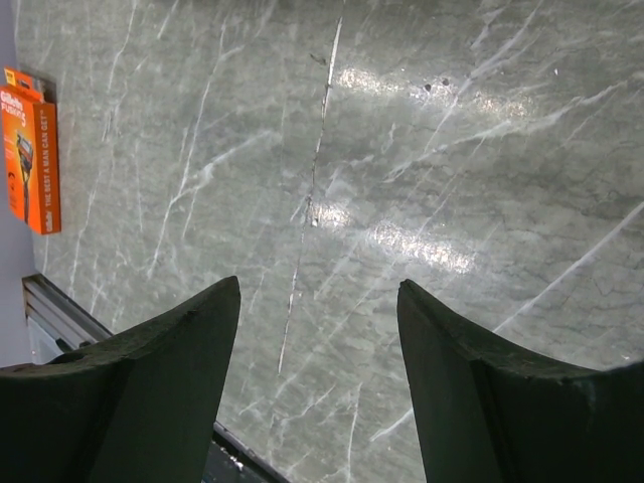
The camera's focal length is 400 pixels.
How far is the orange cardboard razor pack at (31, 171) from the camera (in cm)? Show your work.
True size: about 20.1 cm
Opposite edges: (25, 74), (36, 232)
Apparent size = sqrt((36 - 25)^2 + (232 - 74)^2) = 158 px
Depth = focal length * true size / apparent size = 400 * 20.1 / 158 = 50.9 cm
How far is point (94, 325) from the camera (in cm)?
54.9
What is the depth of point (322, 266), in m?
0.301
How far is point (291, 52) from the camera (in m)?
0.280
